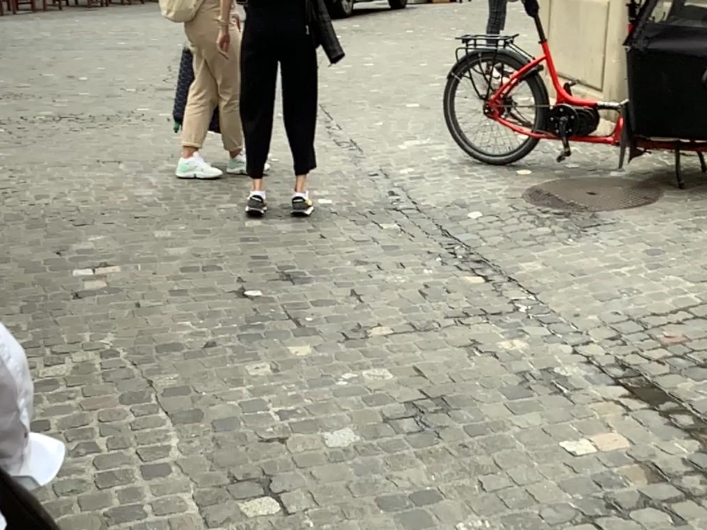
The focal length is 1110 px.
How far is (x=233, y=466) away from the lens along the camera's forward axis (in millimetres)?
3015

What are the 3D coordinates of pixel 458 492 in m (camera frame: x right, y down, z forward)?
(0.27, 0.59, 2.87)

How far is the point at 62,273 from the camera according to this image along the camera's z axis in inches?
184

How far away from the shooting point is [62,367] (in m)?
3.68

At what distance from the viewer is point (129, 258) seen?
15.9 feet

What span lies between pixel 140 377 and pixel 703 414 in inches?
69.8

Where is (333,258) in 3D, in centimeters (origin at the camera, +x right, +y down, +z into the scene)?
(-9, -3, 485)

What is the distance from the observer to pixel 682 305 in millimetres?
4159

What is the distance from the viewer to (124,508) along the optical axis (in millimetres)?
2800

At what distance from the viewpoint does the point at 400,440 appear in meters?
3.17

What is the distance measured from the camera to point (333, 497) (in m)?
2.84

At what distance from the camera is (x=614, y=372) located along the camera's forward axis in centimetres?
361

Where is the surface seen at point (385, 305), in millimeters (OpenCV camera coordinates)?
(123, 155, 4285)
